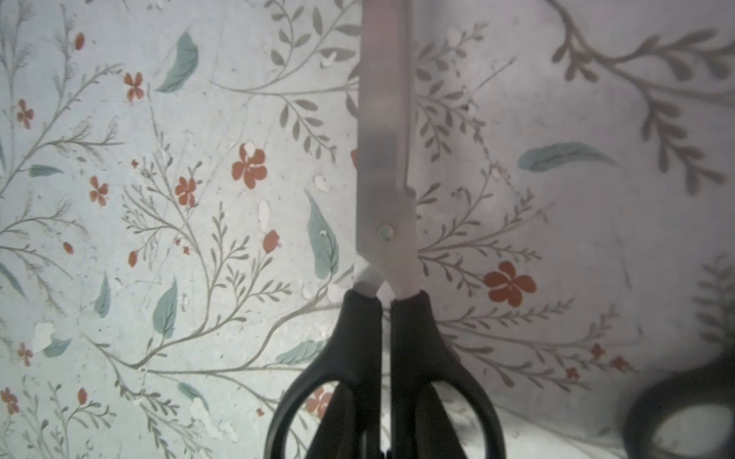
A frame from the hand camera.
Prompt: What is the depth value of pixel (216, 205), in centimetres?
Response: 13.9 centimetres

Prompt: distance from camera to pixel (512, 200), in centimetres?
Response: 9.4 centimetres

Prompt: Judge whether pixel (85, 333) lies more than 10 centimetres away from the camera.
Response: Yes

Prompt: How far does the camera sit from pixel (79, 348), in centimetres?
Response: 19.0 centimetres

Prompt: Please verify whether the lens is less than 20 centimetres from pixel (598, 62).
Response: Yes

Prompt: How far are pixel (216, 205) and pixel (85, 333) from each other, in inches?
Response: 5.0 inches

